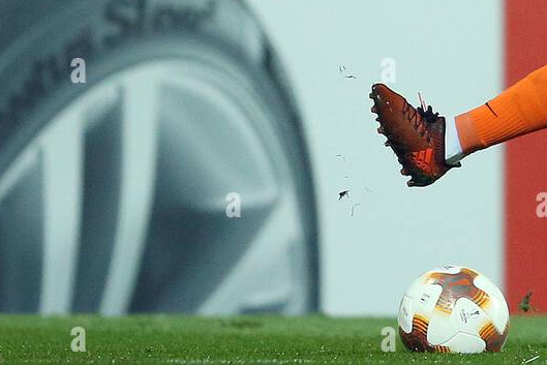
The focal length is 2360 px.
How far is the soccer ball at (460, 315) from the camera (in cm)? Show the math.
Endpoints: (397, 315), (510, 315)
Real size ~ 33.6 cm
Size in the image = 510 - 397 = 113 px
Distance from the camera = focal length * real size / size in the image = 2360 * 33.6 / 113 = 701.7 cm
